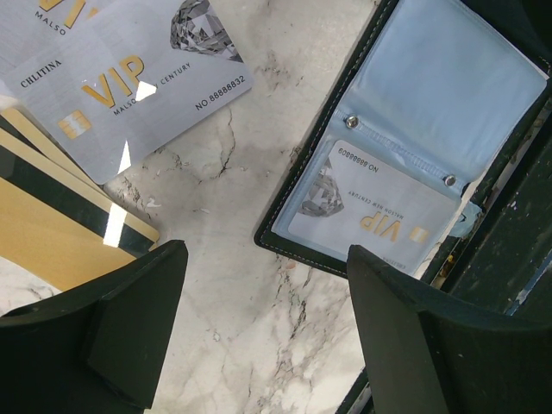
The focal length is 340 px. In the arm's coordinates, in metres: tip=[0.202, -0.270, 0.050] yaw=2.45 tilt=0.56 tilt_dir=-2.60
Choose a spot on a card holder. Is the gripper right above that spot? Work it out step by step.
Card holder: at (434, 90)
Going straight down, the gripper lands at: (252, 222)
Gap right in the picture ≈ 0.091 m
Gap up in the picture ≈ 0.067 m
Picture right, in the arm's axes = (cos(yaw), sin(yaw)) = (cos(2.45), sin(2.45)) = (-0.770, 0.638)
Picture up, in the arm's axes = (-sin(yaw), cos(yaw)) = (-0.638, -0.770)
Move = gap right × picture right + gap up × picture up = 0.091 × (-0.770, 0.638) + 0.067 × (-0.638, -0.770) = (-0.113, 0.006) m
Goal = tip + move = (0.202, -0.270) + (-0.113, 0.006) = (0.089, -0.264) m
Distance to move = √((-0.113)² + 0.006²) = 0.113 m
Lined up (within 0.02 m)? 0.113 ≥ 0.02, so no
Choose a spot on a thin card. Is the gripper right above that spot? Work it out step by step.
Thin card: at (360, 202)
Going straight down, the gripper lands at: (252, 222)
Gap right in the picture ≈ 0.059 m
Gap up in the picture ≈ 0.011 m
Picture right, in the arm's axes = (cos(yaw), sin(yaw)) = (cos(2.45), sin(2.45)) = (-0.770, 0.638)
Picture up, in the arm's axes = (-sin(yaw), cos(yaw)) = (-0.638, -0.770)
Move = gap right × picture right + gap up × picture up = 0.059 × (-0.770, 0.638) + 0.011 × (-0.638, -0.770) = (-0.052, 0.029) m
Goal = tip + move = (0.202, -0.270) + (-0.052, 0.029) = (0.150, -0.241) m
Distance to move = √((-0.052)² + 0.029²) = 0.060 m
Lined up (within 0.02 m)? 0.060 ≥ 0.02, so no
